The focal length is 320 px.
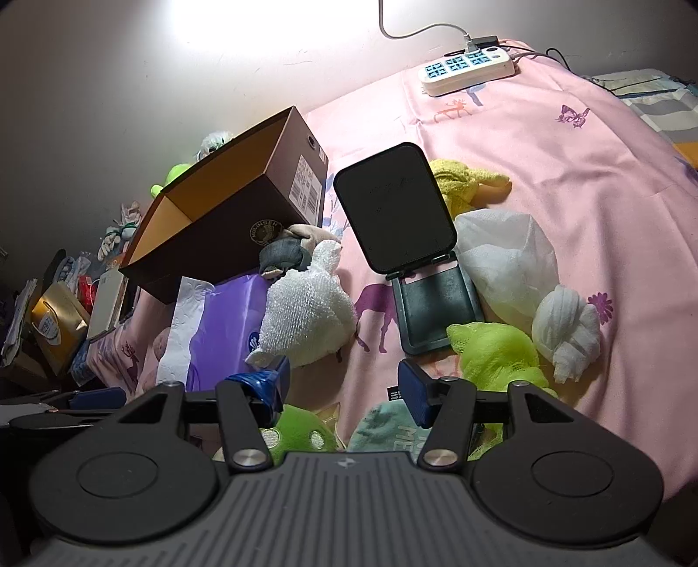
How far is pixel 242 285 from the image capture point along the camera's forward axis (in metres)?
0.313

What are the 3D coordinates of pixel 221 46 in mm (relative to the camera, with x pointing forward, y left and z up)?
(548, 282, 533)

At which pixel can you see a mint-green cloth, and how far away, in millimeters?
(379, 429), 208 millimeters

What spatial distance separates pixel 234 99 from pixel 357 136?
37.4cm

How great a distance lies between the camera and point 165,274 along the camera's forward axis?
0.431m

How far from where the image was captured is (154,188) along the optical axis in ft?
2.177

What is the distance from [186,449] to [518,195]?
336 millimetres

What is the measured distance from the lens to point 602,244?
0.210 metres

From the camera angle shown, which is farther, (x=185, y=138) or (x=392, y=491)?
(x=185, y=138)

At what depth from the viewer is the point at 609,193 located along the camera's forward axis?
0.233 metres

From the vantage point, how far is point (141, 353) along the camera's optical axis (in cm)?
53.8

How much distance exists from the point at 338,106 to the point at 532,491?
732 mm

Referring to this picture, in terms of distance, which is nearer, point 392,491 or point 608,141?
point 392,491

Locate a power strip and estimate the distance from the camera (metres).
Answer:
[467, 70], 0.434 metres

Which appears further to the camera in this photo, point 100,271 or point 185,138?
point 100,271

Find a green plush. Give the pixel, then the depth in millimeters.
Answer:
[301, 429], 196 millimeters

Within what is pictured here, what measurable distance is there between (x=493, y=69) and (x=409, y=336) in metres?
0.474

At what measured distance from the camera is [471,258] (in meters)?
0.219

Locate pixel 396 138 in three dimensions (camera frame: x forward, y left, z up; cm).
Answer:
(45.7, -7.5, 22.1)

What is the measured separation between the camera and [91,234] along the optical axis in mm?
959
